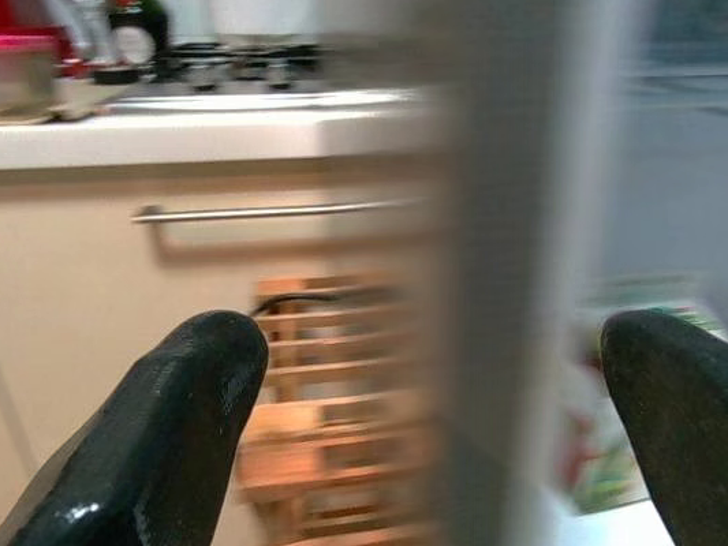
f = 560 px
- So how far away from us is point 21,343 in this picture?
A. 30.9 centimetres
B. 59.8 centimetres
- B. 59.8 centimetres
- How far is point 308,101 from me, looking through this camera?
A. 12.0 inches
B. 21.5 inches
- B. 21.5 inches
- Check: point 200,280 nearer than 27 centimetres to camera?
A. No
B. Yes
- A. No
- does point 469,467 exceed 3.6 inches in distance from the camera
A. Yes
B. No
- A. Yes
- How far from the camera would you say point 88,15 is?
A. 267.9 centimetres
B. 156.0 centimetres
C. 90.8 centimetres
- C. 90.8 centimetres
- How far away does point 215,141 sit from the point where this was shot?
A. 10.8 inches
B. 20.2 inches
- B. 20.2 inches
